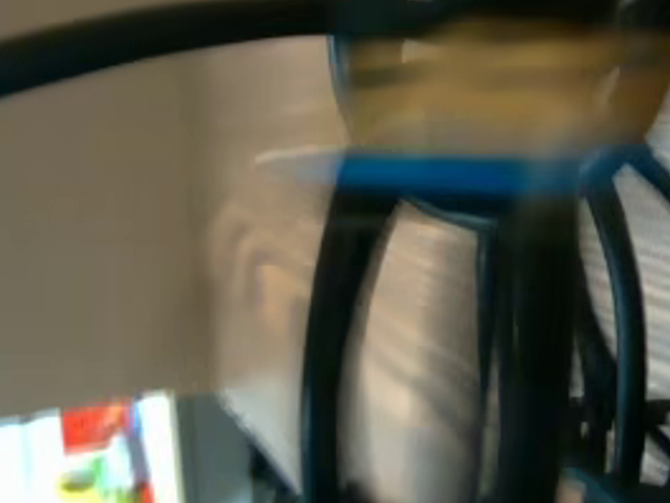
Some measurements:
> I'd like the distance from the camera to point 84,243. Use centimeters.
88.8
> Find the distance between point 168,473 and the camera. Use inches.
84.6
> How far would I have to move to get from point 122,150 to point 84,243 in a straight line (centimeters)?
10.6
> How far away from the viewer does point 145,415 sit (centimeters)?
216.5
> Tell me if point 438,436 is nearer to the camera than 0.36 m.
No.
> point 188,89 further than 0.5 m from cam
Yes.
